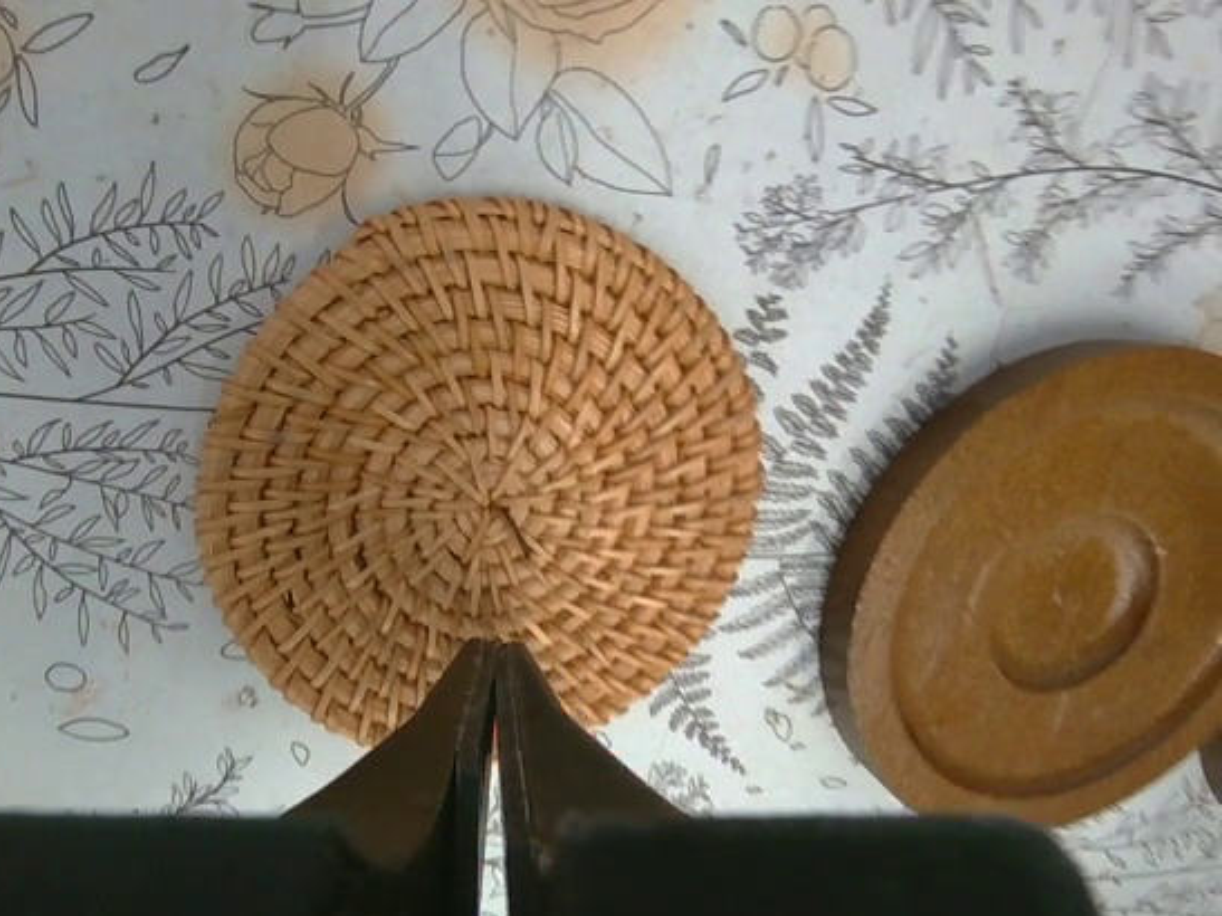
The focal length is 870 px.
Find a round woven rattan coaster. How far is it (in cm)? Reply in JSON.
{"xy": [485, 434], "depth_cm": 14.4}
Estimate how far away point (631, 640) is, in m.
0.162
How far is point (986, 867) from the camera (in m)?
0.034
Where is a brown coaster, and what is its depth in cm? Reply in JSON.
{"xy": [1022, 631], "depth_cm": 18.0}
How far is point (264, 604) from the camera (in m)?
0.144
